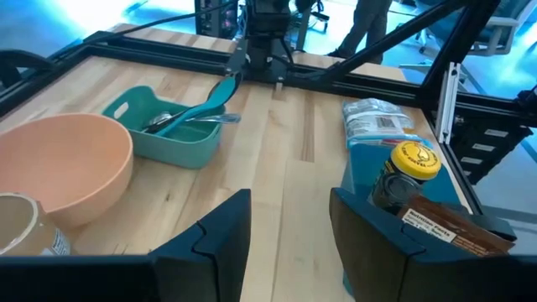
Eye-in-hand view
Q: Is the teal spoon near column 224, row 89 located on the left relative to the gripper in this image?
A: yes
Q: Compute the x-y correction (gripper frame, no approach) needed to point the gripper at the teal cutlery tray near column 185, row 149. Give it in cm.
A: 11.9 cm to the left, 5.8 cm down
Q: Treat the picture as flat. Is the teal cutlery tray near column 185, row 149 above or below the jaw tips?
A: above
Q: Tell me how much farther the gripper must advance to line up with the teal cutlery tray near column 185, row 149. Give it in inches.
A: 9.1 in
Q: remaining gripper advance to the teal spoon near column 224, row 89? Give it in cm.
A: 30.2 cm
